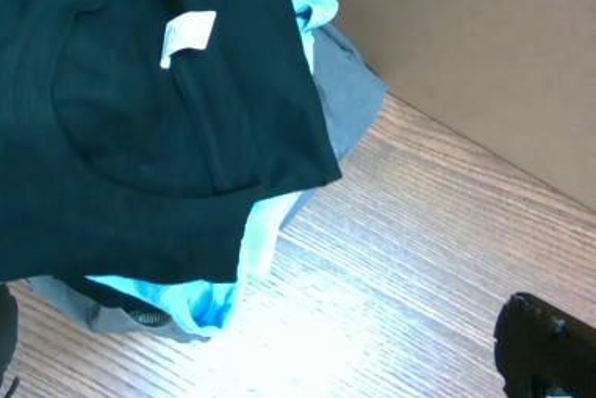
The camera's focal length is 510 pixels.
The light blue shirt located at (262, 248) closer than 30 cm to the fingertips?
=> Yes.
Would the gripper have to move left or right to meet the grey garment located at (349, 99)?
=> Right.
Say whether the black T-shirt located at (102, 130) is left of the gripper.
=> Yes.
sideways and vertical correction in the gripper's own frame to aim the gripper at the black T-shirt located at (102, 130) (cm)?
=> Left by 8.2 cm / down by 4.4 cm.
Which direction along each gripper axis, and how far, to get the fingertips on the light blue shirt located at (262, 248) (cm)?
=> Right by 0.1 cm / down by 12.3 cm / forward by 17.1 cm.
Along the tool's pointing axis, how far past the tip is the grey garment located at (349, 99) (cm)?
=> 31.4 cm.
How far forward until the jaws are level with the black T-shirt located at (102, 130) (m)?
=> 0.167 m.
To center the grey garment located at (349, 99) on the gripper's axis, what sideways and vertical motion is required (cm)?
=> Right by 7.2 cm / down by 8.7 cm.
